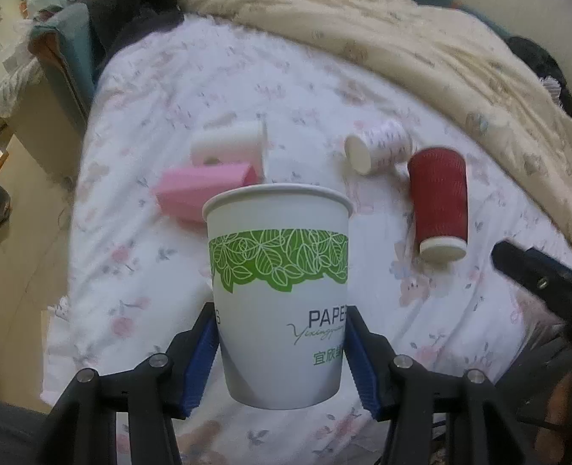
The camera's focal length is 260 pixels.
Who's farther from the camera here, the upright cup seen at <281, 294> or the bed seen at <142, 243>?
the bed
What's the depth of point <239, 78> in this frame? Roughly is fine.
about 16 inches
Does point <346, 158> fall at a range of less than 6.1 inches from the camera?
no
farther from camera: point <166, 190> or point <275, 154>?
point <275, 154>
What's nearer the camera in this picture, point <87, 339> or point <408, 47>?
point <87, 339>
